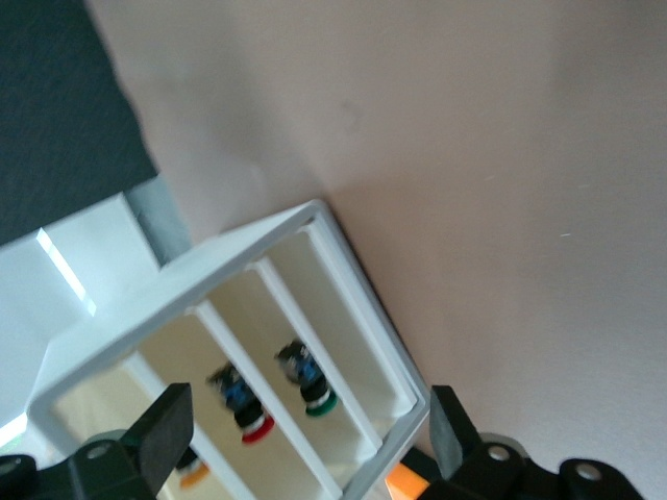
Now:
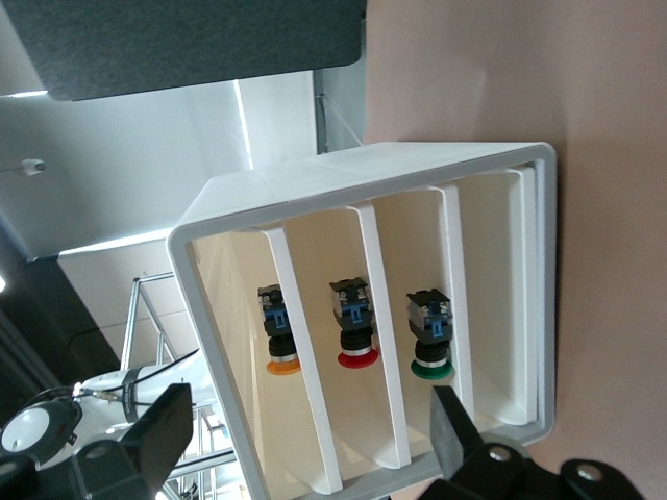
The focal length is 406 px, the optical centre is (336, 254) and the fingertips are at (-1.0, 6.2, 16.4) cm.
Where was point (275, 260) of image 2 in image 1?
[145, 382]
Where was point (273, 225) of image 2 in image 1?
[128, 354]
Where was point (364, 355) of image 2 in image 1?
[262, 426]
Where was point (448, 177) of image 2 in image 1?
[257, 253]
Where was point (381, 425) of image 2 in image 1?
[306, 476]
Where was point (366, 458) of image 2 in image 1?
out of view
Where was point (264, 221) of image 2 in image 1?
[118, 355]
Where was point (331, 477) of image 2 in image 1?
out of view
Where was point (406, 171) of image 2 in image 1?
[223, 262]
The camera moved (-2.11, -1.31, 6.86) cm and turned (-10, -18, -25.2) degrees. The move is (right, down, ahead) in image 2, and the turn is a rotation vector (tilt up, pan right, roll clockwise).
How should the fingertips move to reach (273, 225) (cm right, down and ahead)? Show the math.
In image 1: (128, 354)
Lens distortion: small, but the point shifts too little to triangulate reliably
Depth ≈ 27.4 cm
Right of the camera = (x − centre x) × depth ÷ focal length = (273 − 336) × 27.4 ÷ 406 = -4.3 cm
Down from the camera = (y − centre y) × depth ÷ focal length = (225 − 254) × 27.4 ÷ 406 = -2.0 cm
Offset = (right, down, depth) − fingertips = (-4.3, -2.0, 27.4) − (-1.0, 6.2, 16.4) = (-3.3, -8.2, 11.0) cm
Would closing now pinch that exact spot? no
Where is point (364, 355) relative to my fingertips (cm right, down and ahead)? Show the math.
In image 1: (262, 426)
Lens distortion: small
Corrected for the turn = (262, 426) rotated by (10, 18, 25.2) degrees = (341, 328)
Disparity in y = 328 − 355 = -27 px
Pixels from centre = 328 − 254 = 74 px
Depth = (focal length × move down − pixels from centre × move ahead) ÷ disparity = (406 × (-1.31) − 74 × 6.86) ÷ (-27) = (-531.86 − 507.64) ÷ (-27) = -1039.5 ÷ (-27) = 38.5 cm
Right of the camera = (x − centre x) × depth ÷ focal length = (364 − 336) × 38.5 ÷ 406 = 2.7 cm
Down from the camera = (y − centre y) × depth ÷ focal length = (355 − 254) × 38.5 ÷ 406 = 9.6 cm
Offset = (right, down, depth) − fingertips = (2.7, 9.6, 38.5) − (-1.0, 6.2, 16.4) = (3.7, 3.4, 22.1) cm
Would closing now pinch that exact spot? no
